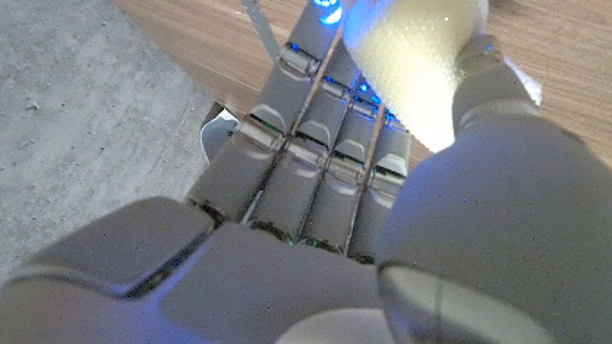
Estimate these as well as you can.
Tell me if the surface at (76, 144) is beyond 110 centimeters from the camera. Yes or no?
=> No
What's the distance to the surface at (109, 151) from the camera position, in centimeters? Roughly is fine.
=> 50 centimeters
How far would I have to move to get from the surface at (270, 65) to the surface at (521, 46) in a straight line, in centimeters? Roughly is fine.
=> 24 centimeters
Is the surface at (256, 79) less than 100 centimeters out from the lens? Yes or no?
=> Yes
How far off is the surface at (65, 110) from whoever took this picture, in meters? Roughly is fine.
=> 0.41 meters
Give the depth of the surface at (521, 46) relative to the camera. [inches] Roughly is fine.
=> 6 inches
